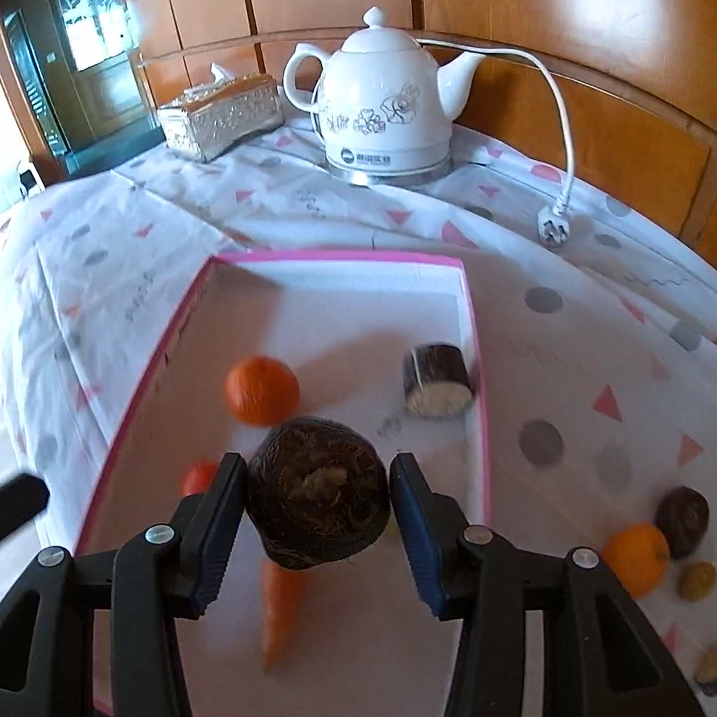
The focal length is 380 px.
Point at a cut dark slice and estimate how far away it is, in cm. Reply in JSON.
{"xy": [437, 379], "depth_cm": 17.5}
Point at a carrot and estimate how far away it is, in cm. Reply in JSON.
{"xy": [283, 586], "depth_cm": 14.0}
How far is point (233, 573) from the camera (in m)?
0.158
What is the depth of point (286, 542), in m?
0.103
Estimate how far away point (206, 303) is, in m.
0.266
